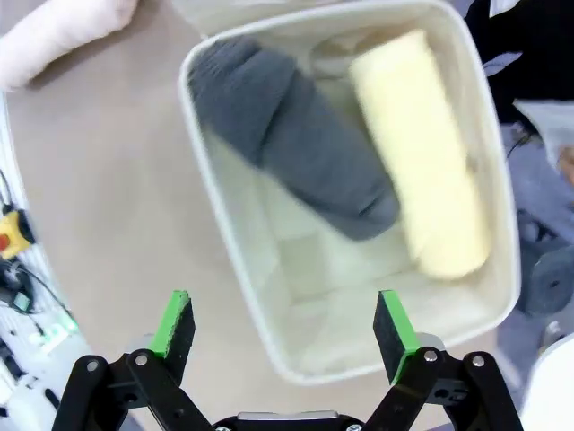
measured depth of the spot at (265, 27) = 19.8 centimeters
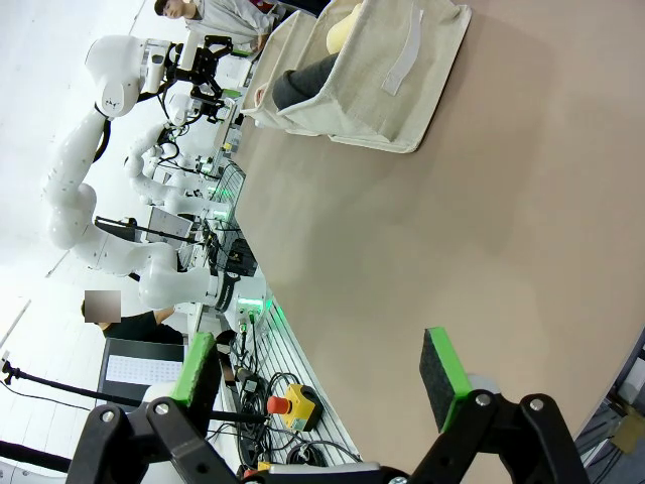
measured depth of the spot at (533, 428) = 7.8 centimeters
